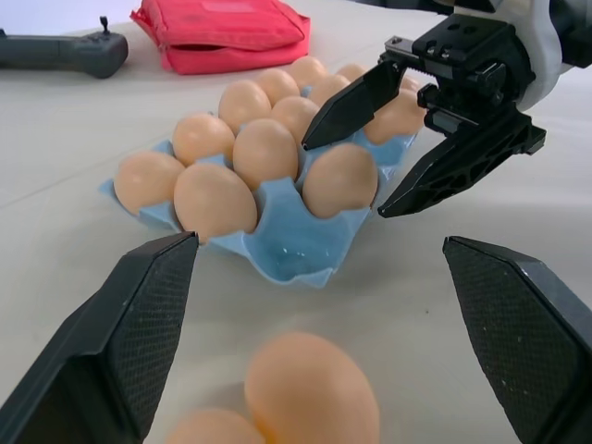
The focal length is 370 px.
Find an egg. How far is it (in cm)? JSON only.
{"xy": [309, 395], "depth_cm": 10.9}
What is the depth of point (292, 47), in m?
0.462
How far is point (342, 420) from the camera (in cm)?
10.6
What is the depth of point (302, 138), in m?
0.228
